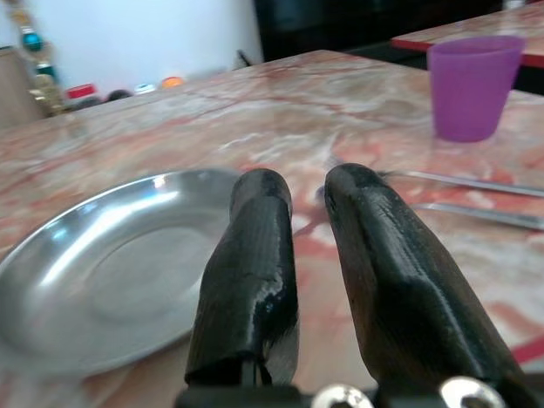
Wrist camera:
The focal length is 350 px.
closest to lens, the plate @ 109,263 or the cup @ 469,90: The plate
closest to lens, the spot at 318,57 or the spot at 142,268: The spot at 142,268
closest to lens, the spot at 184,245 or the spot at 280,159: The spot at 184,245
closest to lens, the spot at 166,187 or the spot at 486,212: The spot at 486,212
